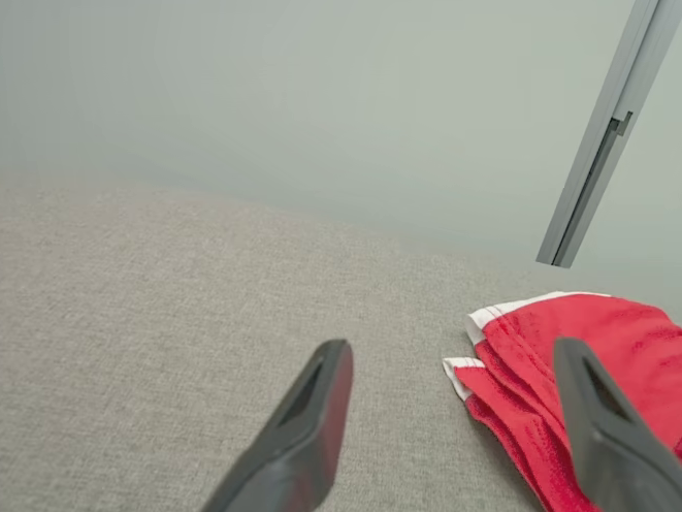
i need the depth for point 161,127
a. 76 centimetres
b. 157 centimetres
a. 76 centimetres
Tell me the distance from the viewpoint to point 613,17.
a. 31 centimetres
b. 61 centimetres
b. 61 centimetres
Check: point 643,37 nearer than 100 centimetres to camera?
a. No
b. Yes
b. Yes
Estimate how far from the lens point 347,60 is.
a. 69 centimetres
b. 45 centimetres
a. 69 centimetres
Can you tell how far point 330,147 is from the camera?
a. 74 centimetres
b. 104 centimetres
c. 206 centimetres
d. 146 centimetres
a. 74 centimetres
